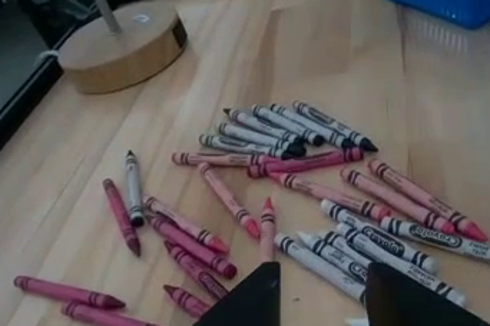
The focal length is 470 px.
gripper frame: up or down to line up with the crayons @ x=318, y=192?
Down.

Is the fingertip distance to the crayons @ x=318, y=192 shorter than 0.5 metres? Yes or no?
Yes.

